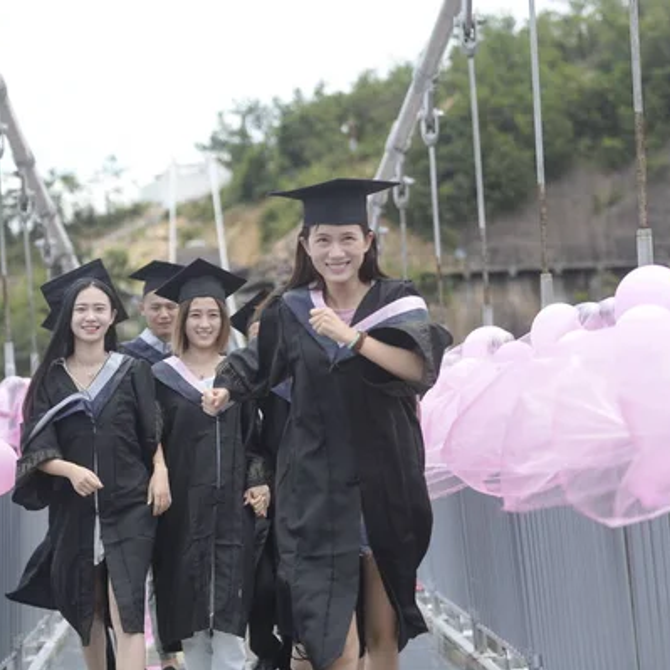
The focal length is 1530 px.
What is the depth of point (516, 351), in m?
6.098
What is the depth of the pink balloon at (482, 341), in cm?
752.7
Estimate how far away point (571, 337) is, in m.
4.637
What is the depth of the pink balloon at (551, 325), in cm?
577.0
